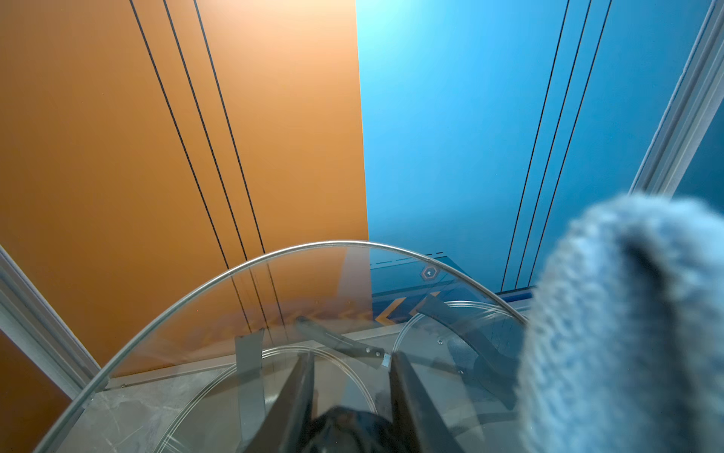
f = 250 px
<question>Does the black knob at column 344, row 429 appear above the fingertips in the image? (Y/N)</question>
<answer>N</answer>
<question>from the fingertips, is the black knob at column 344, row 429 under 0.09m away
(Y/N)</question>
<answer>Y</answer>
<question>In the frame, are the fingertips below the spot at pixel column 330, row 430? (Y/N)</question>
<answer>N</answer>
